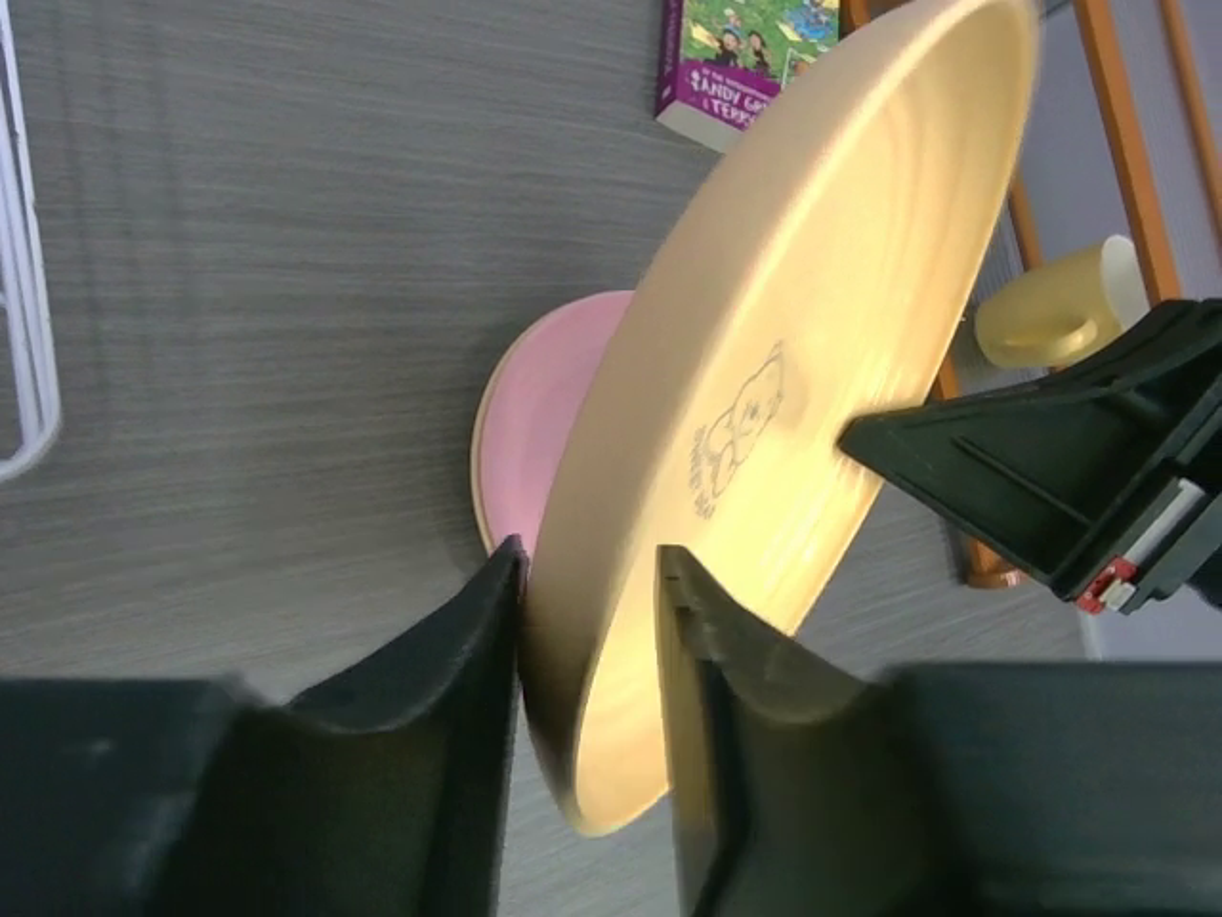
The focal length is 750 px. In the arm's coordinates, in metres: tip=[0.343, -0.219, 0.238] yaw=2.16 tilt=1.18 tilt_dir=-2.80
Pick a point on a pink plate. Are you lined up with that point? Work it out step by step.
Pink plate: pixel (541, 381)
Going straight down, the gripper lands at: (350, 602)
Gap right in the image ≈ 0.079 m
Gap up in the image ≈ 0.111 m
Image right, in the arm's axes = (cos(yaw), sin(yaw)) = (cos(2.16), sin(2.16)) = (-0.556, 0.831)
Image up, in the arm's axes = (-sin(yaw), cos(yaw)) = (-0.831, -0.556)
Move = gap right · image right + gap up · image up = 0.079 · (-0.556, 0.831) + 0.111 · (-0.831, -0.556) = (-0.136, 0.004) m
Target = tip + move = (0.343, -0.219) + (-0.136, 0.004) = (0.207, -0.215) m
Length of the move = √((-0.136)² + 0.004²) = 0.136 m
Lined up (within 0.02 m)? 0.136 ≥ 0.02, so no
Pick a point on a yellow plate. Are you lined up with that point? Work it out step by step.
Yellow plate: pixel (799, 300)
Going straight down, the gripper lands at: (350, 602)
Gap right in the image ≈ 0.051 m
Gap up in the image ≈ 0.063 m
Image right, in the arm's axes = (cos(yaw), sin(yaw)) = (cos(2.16), sin(2.16)) = (-0.556, 0.831)
Image up, in the arm's axes = (-sin(yaw), cos(yaw)) = (-0.831, -0.556)
Move = gap right · image right + gap up · image up = 0.051 · (-0.556, 0.831) + 0.063 · (-0.831, -0.556) = (-0.081, 0.007) m
Target = tip + move = (0.343, -0.219) + (-0.081, 0.007) = (0.262, -0.212) m
Length of the move = √((-0.081)² + 0.007²) = 0.081 m
Lined up (within 0.02 m)? 0.081 ≥ 0.02, so no
